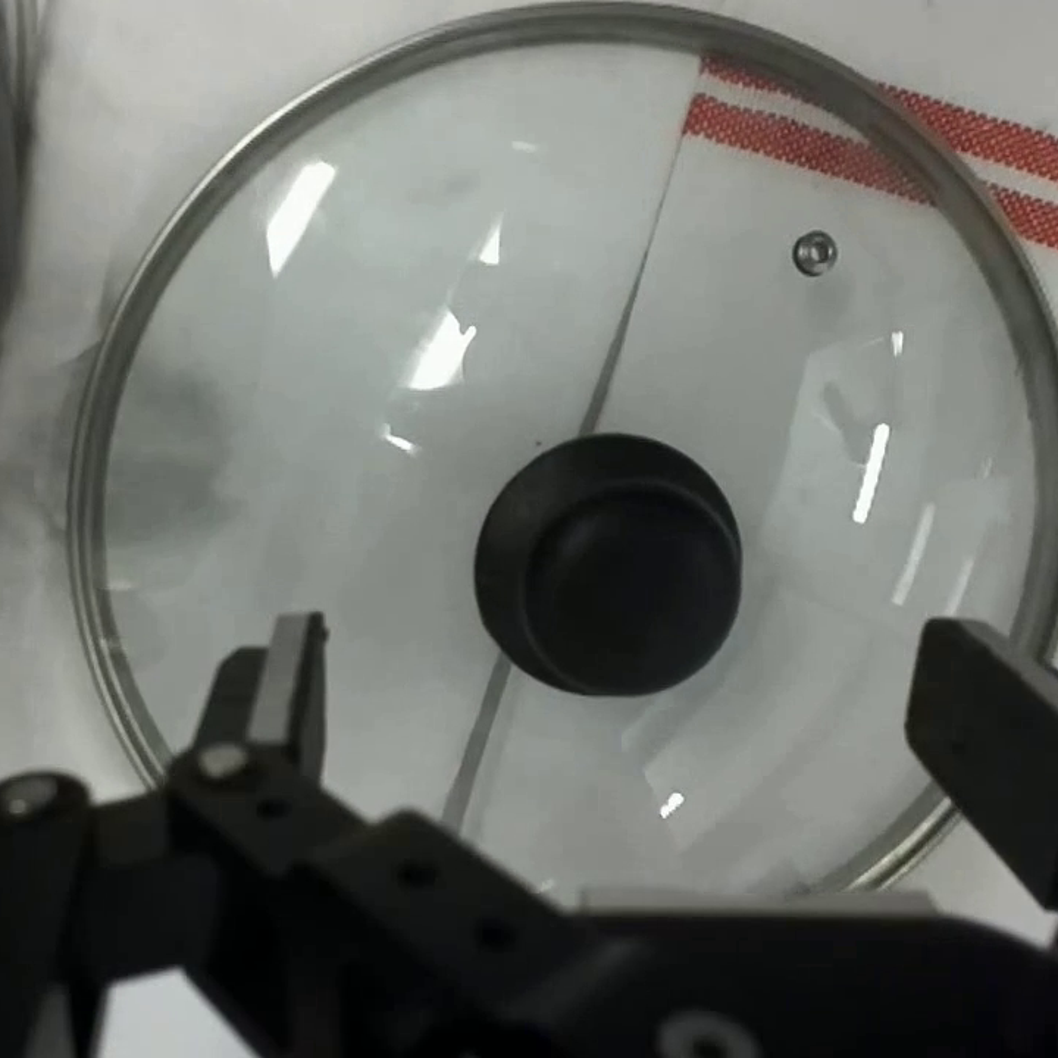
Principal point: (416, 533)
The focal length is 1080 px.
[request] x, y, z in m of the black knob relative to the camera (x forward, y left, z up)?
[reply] (0.237, -0.043, -0.004)
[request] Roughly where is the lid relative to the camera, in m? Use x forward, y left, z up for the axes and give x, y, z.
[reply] (0.272, -0.041, 0.035)
